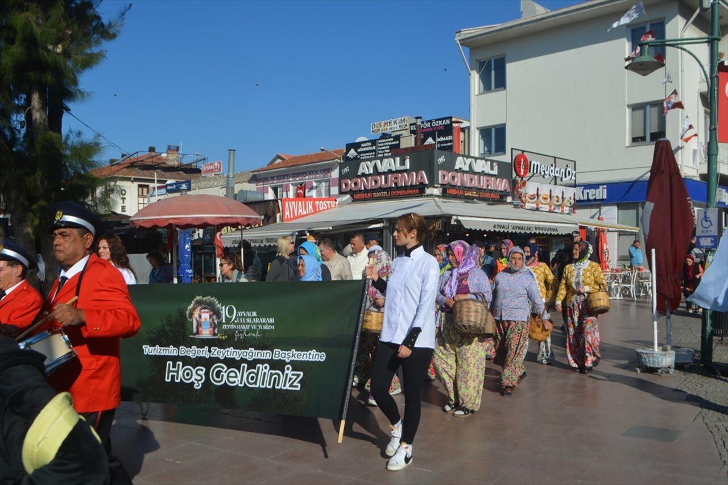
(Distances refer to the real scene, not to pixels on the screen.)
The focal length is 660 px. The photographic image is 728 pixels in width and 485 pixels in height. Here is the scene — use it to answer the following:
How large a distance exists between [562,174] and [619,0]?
321 inches

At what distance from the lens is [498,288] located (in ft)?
25.6

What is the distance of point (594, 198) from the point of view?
26.8m

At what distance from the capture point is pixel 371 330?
6.74 meters

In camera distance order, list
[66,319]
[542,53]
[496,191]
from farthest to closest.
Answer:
1. [542,53]
2. [496,191]
3. [66,319]

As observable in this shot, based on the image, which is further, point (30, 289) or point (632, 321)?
point (632, 321)

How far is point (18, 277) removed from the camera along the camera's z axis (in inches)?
155

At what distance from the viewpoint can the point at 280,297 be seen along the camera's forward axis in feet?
18.8

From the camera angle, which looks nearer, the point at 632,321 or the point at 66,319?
the point at 66,319

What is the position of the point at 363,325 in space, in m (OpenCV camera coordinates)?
(0.00, 0.86, 6.80)

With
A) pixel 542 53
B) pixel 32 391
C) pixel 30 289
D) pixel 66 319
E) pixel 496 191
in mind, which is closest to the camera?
pixel 32 391

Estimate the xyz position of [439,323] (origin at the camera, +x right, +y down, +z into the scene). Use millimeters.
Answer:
(846, 907, 7414)

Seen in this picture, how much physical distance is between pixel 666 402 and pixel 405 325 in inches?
147

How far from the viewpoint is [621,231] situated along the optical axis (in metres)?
23.6

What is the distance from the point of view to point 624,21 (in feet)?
43.3

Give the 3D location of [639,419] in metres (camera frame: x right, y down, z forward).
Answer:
(2.65, 1.71, 6.35)

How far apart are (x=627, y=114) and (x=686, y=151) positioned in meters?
2.69

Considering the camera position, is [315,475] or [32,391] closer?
[32,391]

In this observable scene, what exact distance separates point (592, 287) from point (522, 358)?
1717 mm

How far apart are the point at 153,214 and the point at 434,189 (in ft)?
29.4

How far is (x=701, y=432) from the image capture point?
5867mm

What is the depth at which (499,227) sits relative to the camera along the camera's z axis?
15.2m

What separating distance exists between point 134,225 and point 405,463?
6.98m
